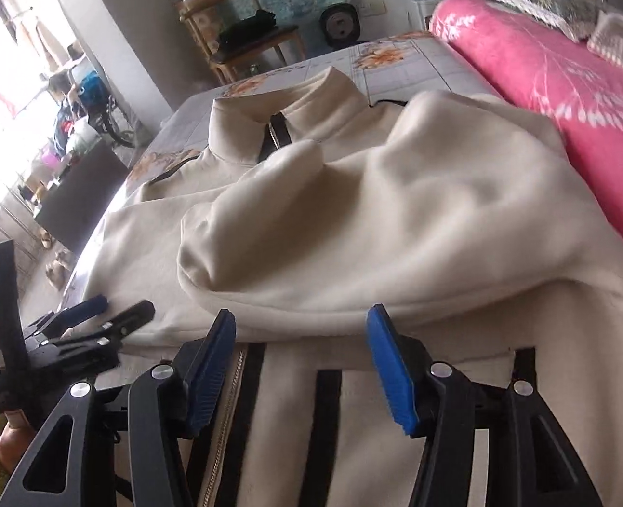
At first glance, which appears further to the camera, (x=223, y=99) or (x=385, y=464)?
(x=223, y=99)

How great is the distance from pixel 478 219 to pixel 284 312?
4.40 inches

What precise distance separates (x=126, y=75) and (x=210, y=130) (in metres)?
1.60

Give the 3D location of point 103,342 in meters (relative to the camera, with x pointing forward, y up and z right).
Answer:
(0.146, -0.057, -0.129)

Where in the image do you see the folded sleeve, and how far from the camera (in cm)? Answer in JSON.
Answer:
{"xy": [351, 232], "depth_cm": 17.2}

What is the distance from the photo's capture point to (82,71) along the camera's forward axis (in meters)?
1.45

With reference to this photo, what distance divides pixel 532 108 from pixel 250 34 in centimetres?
132.3

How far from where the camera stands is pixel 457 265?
12.0cm

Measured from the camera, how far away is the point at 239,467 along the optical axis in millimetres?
141

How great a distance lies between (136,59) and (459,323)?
181.6 cm

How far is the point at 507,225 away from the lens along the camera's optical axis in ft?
0.37

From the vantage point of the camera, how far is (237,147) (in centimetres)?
30.0

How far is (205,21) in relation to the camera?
125.0cm

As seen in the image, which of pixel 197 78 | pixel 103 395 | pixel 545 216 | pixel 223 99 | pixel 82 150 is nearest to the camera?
pixel 103 395

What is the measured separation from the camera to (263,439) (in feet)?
0.48

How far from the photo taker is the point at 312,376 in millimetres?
162

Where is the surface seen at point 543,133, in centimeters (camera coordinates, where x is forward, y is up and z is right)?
(17.0, 9.3, 18.9)

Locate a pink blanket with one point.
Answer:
[567,82]

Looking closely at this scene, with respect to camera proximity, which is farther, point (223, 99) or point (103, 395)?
point (223, 99)
